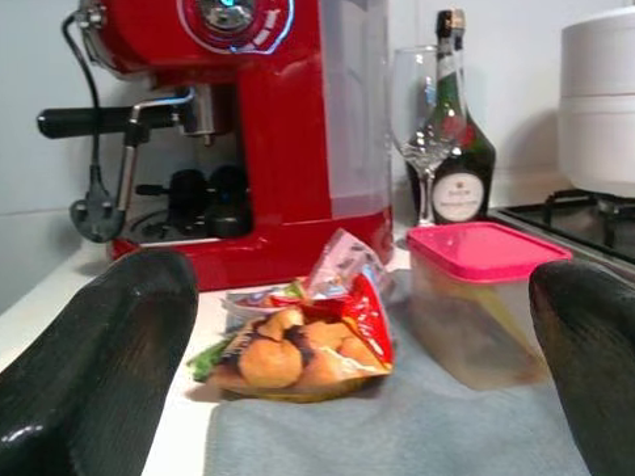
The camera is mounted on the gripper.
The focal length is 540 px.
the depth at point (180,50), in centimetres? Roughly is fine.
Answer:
41 cm
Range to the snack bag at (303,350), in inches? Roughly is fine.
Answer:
10 in
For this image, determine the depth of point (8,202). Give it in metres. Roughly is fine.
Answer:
0.62 m
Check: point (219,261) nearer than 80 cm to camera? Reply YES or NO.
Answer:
YES
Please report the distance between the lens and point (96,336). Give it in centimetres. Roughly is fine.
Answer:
7 cm
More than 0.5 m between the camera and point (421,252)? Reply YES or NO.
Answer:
NO
